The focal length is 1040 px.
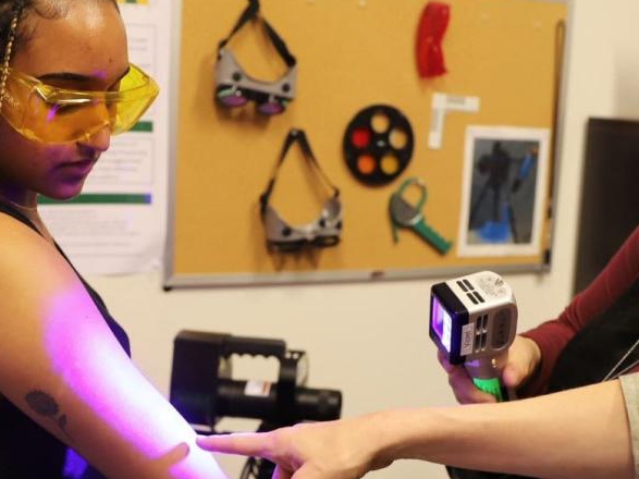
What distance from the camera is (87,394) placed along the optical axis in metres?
1.27

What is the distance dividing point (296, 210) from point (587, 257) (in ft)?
3.14

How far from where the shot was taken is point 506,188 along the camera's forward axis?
2.97 metres

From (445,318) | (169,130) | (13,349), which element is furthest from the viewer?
(169,130)

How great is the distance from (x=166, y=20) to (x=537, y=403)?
160 centimetres

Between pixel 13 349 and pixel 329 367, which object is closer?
pixel 13 349

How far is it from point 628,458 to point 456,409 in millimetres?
219

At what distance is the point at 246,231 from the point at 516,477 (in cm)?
124

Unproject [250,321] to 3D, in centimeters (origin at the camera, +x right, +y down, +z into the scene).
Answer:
(-18, 21, 270)

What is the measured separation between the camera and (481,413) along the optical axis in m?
1.20

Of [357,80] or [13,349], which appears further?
[357,80]

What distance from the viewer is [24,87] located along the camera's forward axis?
4.45 feet

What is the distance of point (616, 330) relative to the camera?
1614 millimetres

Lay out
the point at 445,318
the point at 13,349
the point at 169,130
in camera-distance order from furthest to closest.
the point at 169,130 → the point at 445,318 → the point at 13,349

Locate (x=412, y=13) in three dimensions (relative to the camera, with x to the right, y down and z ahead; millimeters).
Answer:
(247, -598, 2757)

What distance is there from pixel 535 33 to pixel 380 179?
2.09ft

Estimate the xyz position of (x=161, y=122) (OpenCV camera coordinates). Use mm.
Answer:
(-377, -280, 2533)

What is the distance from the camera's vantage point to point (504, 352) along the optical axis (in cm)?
170

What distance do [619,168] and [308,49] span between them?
0.99m

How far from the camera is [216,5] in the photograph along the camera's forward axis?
8.29ft

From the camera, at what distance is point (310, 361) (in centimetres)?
278

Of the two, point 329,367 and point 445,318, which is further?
point 329,367

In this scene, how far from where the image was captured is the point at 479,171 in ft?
9.56
